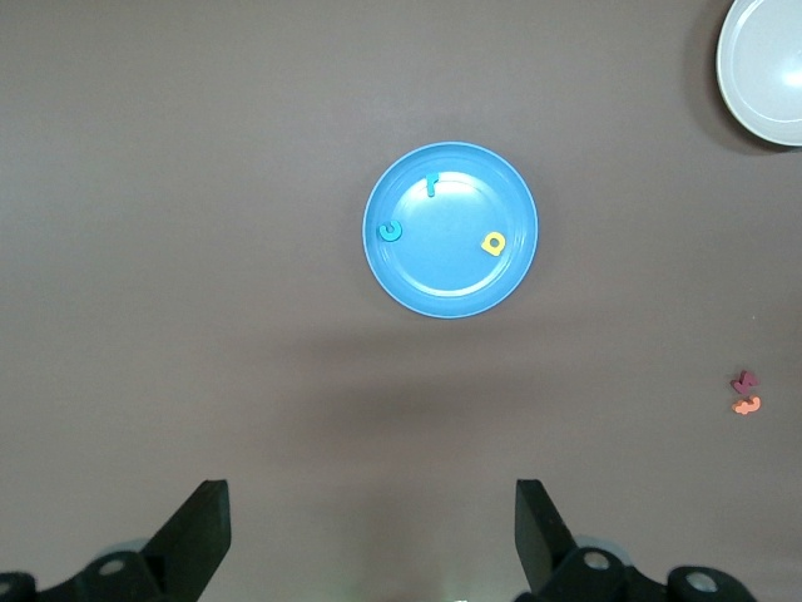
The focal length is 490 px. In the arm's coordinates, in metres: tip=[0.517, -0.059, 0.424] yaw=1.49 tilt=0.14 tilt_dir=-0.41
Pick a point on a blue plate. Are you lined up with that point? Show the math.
Blue plate: at (446, 270)
Spot straight below the gripper: (411, 282)
Error right in the image: about 0.041 m
Error up in the image: about 0.013 m
Image right, in the arm's axes = (cos(yaw), sin(yaw)) = (cos(1.49), sin(1.49)) = (0.081, 0.997)
Image up, in the arm's axes = (-sin(yaw), cos(yaw)) = (-0.997, 0.081)
Move = error right * image right + error up * image up = 0.041 * (0.081, 0.997) + 0.013 * (-0.997, 0.081) = (-0.010, 0.042) m
Goal = tip + move = (0.517, -0.059) + (-0.010, 0.042) = (0.507, -0.017) m
Length of the move = sqrt((-0.010)^2 + 0.042^2) = 0.043 m
Lined up (within 0.02 m)? 0.043 >= 0.02, so no
